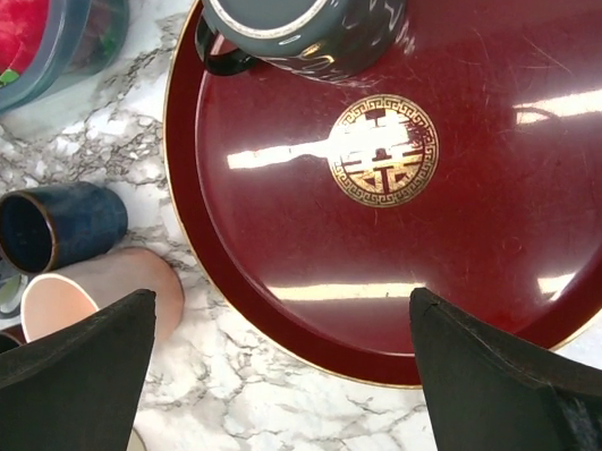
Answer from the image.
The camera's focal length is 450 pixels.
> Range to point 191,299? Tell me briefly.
Roughly 37.1 centimetres.
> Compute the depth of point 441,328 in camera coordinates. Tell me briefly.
11.3 centimetres from the camera.
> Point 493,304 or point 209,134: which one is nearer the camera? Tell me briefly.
The closer one is point 493,304.
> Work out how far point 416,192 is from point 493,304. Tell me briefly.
The distance is about 8.4 centimetres.
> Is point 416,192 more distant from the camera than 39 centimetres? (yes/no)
no
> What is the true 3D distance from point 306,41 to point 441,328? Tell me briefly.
Approximately 14.5 centimetres.
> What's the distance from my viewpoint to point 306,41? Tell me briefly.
Maybe 20.3 centimetres.
